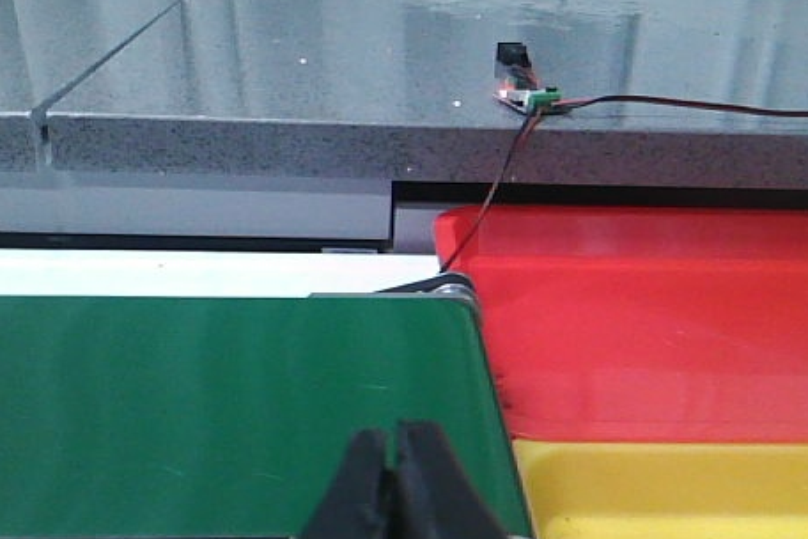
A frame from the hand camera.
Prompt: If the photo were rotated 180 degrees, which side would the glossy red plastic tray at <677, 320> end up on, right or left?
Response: left

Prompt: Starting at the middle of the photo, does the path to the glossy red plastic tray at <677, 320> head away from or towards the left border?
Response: away from

